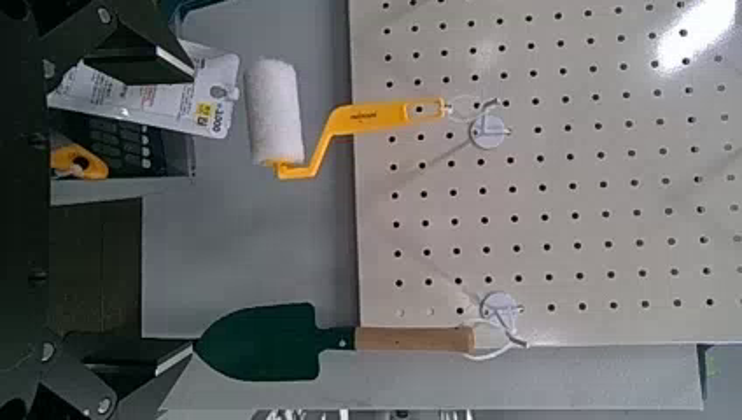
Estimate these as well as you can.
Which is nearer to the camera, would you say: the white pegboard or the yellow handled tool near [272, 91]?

yellow handled tool

